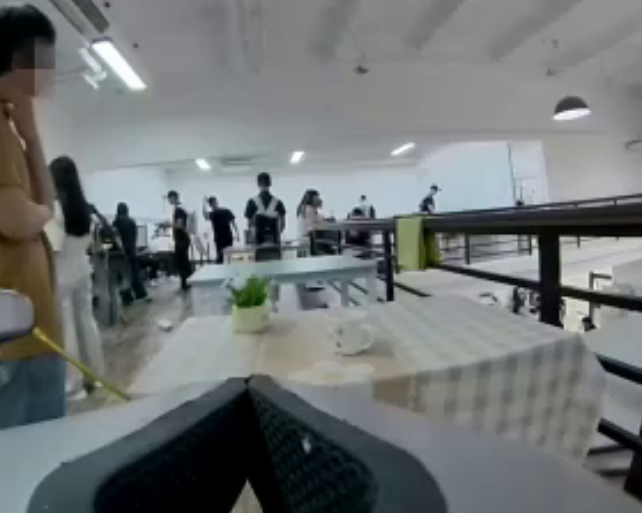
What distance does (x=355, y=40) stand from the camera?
369.7 centimetres

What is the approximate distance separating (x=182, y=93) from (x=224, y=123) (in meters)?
0.68

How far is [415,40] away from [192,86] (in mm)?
2861

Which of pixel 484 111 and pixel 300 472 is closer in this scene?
pixel 300 472

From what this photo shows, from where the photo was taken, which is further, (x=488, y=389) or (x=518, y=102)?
(x=518, y=102)

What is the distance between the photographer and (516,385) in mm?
725

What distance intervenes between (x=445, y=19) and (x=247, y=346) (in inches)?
158.81

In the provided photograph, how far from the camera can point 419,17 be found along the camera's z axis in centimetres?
335.5

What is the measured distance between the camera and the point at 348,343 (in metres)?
0.79

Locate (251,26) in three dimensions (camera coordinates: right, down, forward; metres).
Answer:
(-0.612, -2.309, 2.989)

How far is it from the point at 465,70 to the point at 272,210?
326.1cm

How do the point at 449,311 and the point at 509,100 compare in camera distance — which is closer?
the point at 449,311

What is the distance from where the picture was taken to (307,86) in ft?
13.37

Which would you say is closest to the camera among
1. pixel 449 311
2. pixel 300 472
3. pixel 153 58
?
pixel 300 472

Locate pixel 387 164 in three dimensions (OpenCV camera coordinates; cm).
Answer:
(93.9, -124.0, 472.9)

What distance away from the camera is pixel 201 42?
10.340 feet

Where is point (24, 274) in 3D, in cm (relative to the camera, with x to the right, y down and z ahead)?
(-58.2, 5.5, 53.9)

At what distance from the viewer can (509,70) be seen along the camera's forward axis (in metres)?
4.32

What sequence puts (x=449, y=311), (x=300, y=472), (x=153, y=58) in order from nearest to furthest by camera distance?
(x=300, y=472)
(x=449, y=311)
(x=153, y=58)

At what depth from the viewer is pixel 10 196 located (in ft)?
1.53

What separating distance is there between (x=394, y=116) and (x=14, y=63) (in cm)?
433.2

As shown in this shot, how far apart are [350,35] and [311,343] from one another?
12.799 feet

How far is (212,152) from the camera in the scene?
3937 mm
